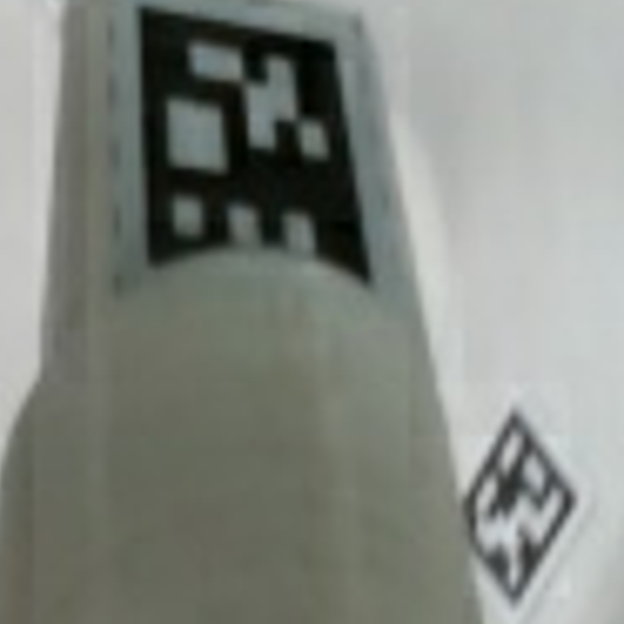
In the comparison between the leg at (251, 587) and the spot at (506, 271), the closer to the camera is the leg at (251, 587).
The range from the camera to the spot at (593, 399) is 24 centimetres.
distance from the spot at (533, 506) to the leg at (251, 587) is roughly 17 centimetres
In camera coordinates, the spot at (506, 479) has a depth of 24 centimetres.
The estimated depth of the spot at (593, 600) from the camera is 25 centimetres.
